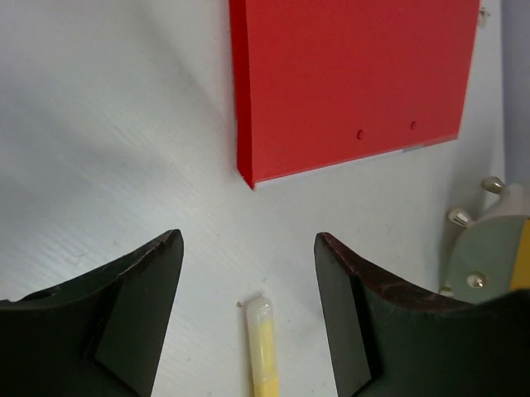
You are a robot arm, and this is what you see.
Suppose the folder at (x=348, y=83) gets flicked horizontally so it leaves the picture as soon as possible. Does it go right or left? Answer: right
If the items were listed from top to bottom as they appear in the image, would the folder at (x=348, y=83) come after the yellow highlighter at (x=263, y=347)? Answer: no
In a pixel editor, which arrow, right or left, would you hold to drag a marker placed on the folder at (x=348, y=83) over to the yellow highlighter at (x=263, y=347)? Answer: left
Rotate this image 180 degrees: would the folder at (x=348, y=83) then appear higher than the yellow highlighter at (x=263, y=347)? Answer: no
